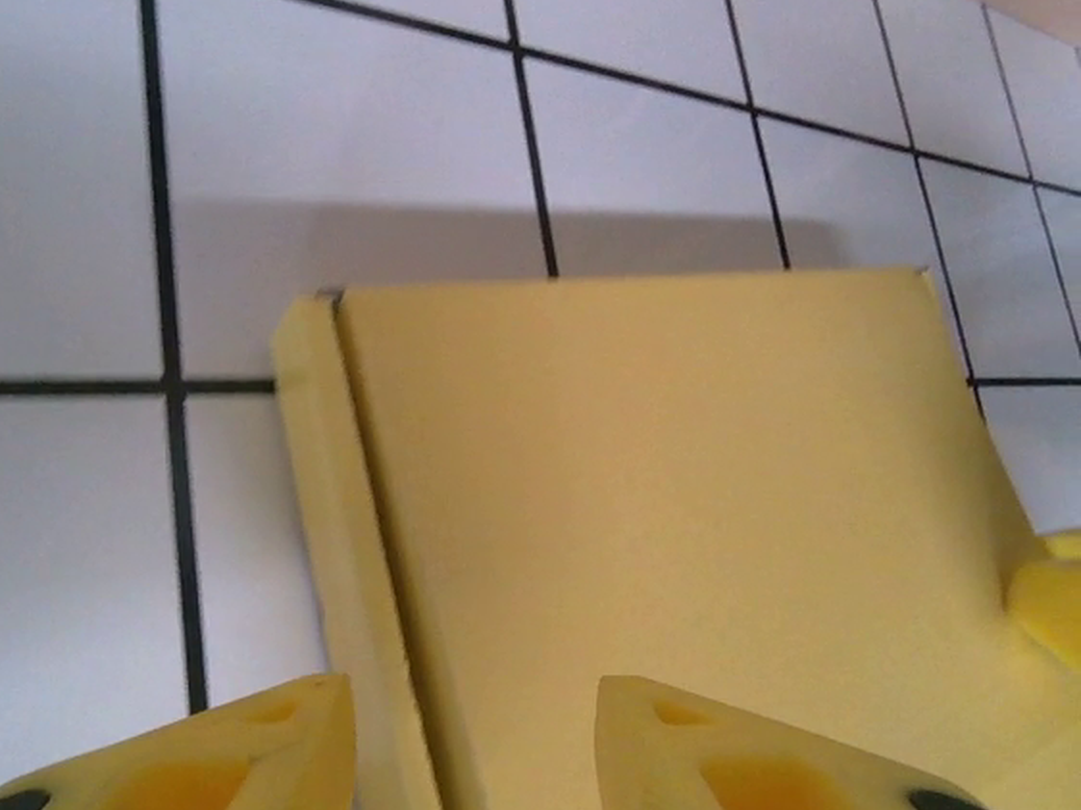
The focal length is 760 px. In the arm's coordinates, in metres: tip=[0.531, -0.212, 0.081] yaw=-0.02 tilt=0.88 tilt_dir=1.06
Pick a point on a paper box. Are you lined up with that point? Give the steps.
Paper box: pixel (678, 545)
Going straight down, the gripper lands at: (298, 689)
Gap right in the image: about 0.070 m
Gap up in the image: about 0.028 m
Image right, in the arm's axes = (cos(yaw), sin(yaw)) = (cos(-0.02), sin(-0.02)) = (1.000, -0.020)
Image up, in the arm's axes = (-sin(yaw), cos(yaw)) = (0.020, 1.000)
Move = gap right * image right + gap up * image up = 0.070 * (1.000, -0.020) + 0.028 * (0.020, 1.000) = (0.071, 0.027) m
New position = tip + move = (0.531, -0.212) + (0.071, 0.027) = (0.602, -0.185) m
Distance to move = sqrt(0.071^2 + 0.027^2) = 0.076 m
Lined up (within 0.02 m)? 0.076 >= 0.02, so no
